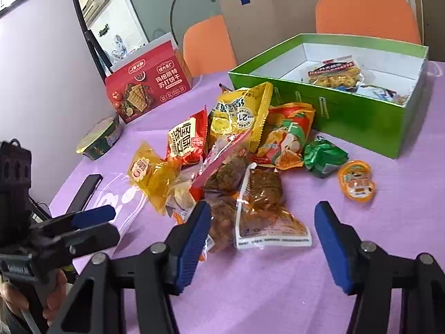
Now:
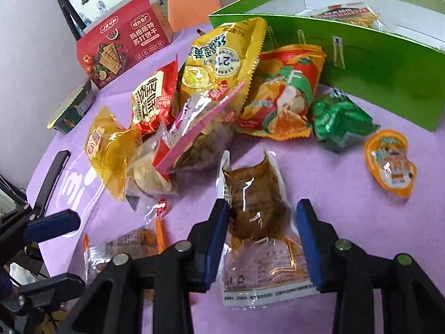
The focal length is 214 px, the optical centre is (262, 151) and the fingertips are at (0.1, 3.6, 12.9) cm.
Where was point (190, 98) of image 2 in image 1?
[216, 141]
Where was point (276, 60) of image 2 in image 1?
[280, 114]
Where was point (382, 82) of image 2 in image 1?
[357, 125]
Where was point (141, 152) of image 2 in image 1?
[180, 178]
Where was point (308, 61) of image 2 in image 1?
[302, 115]
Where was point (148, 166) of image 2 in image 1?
[186, 189]
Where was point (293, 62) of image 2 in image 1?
[292, 116]
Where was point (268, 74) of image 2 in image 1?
[274, 125]
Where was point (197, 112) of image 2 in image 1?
[221, 150]
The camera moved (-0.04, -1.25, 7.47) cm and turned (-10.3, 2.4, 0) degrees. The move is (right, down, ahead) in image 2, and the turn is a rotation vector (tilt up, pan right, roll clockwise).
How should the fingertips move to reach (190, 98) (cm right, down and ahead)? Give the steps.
Same point in image 1: (216, 141)
Lens distortion: too large to triangulate
Depth ≈ 15.2 cm
Right of the camera ≈ -5.5 cm
Down from the camera ≈ -4.0 cm
Offset = (right, down, depth) − fingertips = (-5.5, -4.0, 15.2) − (0.1, 3.6, 12.9) = (-5.6, -7.6, 2.3) cm
Between the fingers? no
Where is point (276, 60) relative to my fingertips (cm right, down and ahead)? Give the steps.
Same point in image 1: (280, 114)
Lens distortion: too large to triangulate
Depth ≈ 18.9 cm
Right of the camera ≈ 1.3 cm
Down from the camera ≈ -8.6 cm
Offset = (right, down, depth) − fingertips = (1.3, -8.6, 18.9) − (0.1, 3.6, 12.9) = (1.2, -12.2, 6.0) cm
Between the fingers? no
